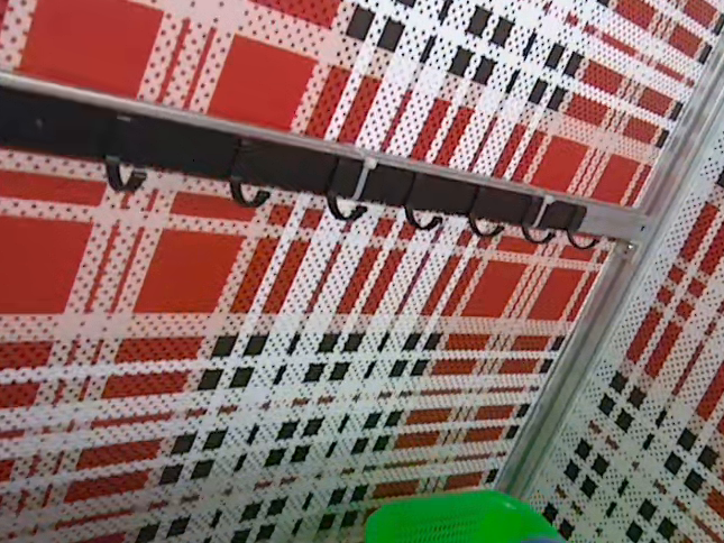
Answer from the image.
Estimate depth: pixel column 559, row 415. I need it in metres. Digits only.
1.006
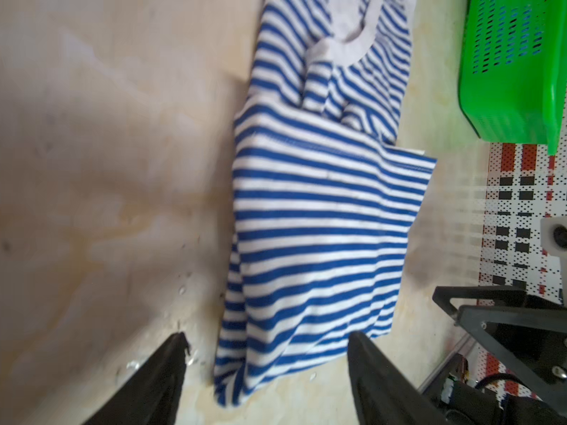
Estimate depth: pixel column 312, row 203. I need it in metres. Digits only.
0.134
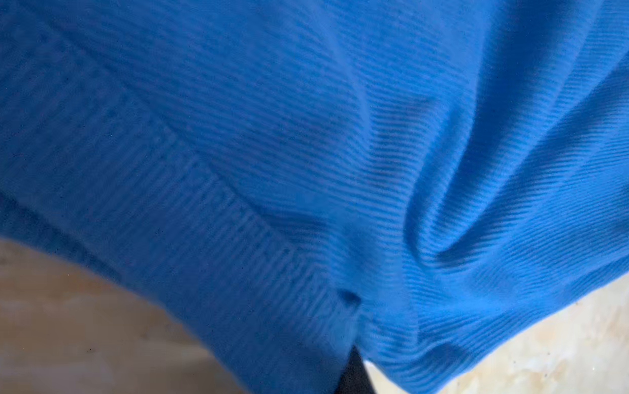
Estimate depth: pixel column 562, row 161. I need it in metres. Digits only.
0.117
